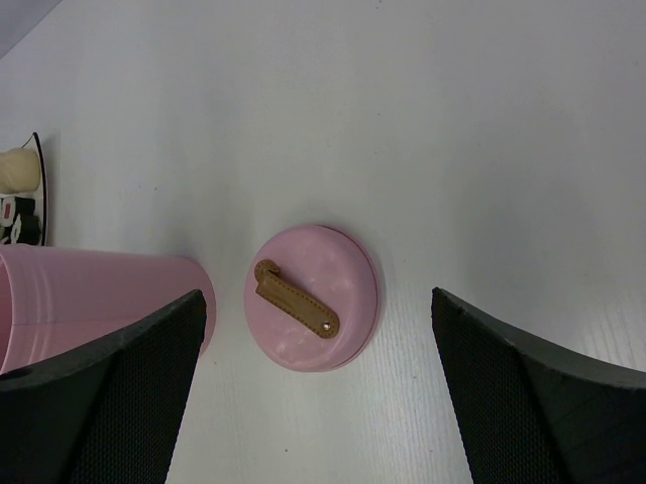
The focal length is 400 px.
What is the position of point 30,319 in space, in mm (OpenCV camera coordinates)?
(-167, 44, 225)

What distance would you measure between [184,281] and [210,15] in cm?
26.8

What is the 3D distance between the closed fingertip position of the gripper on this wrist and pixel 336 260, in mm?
114

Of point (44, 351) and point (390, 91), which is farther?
point (390, 91)

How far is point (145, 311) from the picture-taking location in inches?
11.36

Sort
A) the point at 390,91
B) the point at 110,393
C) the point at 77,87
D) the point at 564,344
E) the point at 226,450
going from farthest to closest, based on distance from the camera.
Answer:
1. the point at 77,87
2. the point at 226,450
3. the point at 390,91
4. the point at 564,344
5. the point at 110,393

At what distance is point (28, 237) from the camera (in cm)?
49.4

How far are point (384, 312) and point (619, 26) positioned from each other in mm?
209

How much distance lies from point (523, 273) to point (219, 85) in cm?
30.9

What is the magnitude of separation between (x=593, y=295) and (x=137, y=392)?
0.713 feet

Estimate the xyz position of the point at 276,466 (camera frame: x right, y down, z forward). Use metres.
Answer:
(-0.034, 0.170, 0.297)

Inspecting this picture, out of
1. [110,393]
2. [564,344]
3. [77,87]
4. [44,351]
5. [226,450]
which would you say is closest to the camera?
[110,393]

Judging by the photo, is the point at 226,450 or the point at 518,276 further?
the point at 226,450

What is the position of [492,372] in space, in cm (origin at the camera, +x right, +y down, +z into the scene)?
(4.2, 3.2, 9.7)

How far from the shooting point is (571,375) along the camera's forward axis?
69 mm

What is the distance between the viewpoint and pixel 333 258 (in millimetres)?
263

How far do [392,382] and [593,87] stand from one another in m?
0.209

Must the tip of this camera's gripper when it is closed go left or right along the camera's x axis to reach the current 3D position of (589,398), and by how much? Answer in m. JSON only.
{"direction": "right", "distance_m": 0.044}

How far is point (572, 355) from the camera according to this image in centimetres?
8.5

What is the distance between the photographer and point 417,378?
0.814 feet

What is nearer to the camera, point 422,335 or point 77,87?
point 422,335

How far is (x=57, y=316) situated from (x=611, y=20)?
0.359m

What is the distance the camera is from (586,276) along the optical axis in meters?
0.207

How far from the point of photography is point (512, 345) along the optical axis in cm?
8.9

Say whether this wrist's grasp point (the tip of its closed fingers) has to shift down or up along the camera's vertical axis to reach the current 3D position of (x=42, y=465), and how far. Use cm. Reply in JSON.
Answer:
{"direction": "down", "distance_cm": 1.6}

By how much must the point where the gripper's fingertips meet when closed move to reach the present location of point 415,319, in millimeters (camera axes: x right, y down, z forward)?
(62, 28, 104)

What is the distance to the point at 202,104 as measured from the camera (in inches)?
15.06
